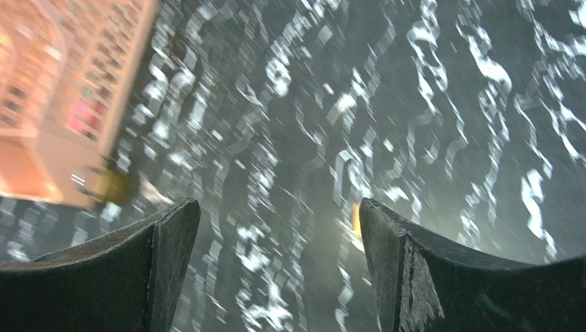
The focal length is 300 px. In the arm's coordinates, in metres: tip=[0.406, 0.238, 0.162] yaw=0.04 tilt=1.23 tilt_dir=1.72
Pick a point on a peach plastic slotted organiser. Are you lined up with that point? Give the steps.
Peach plastic slotted organiser: pixel (74, 41)
Going straight down, the gripper lands at: (328, 236)
Offset right in the image ≈ -0.263 m
Offset up in the image ≈ 0.217 m
Image right, in the arm's axes = (cos(yaw), sin(yaw)) = (cos(0.04), sin(0.04)) = (0.999, 0.040)
Image up, in the arm's axes = (-sin(yaw), cos(yaw)) = (-0.040, 0.999)
Move = offset right × image right + offset up × image up = -0.263 × (0.999, 0.040) + 0.217 × (-0.040, 0.999) = (-0.271, 0.206) m
Target = tip + move = (0.406, 0.238) + (-0.271, 0.206) = (0.135, 0.444) m
Length of the move = √((-0.271)² + 0.206²) = 0.340 m
Lined up (within 0.02 m)? 0.340 ≥ 0.02, so no
